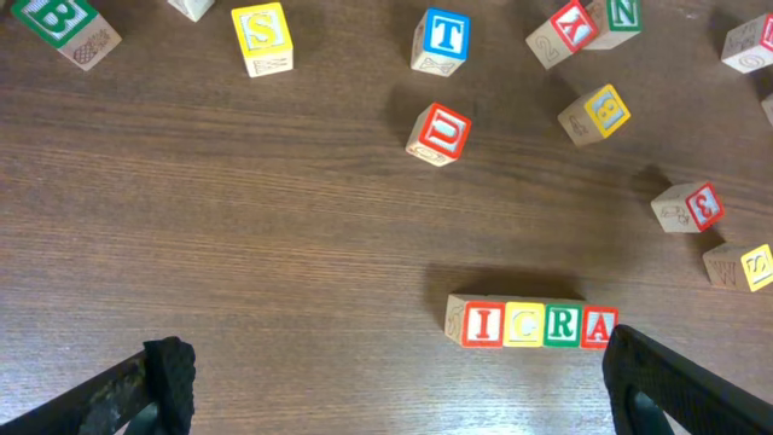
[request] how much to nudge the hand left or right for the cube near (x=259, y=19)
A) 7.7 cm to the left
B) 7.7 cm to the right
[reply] A
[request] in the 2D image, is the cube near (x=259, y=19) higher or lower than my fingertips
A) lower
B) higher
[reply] B
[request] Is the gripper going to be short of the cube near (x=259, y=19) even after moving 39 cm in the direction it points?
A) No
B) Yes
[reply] A
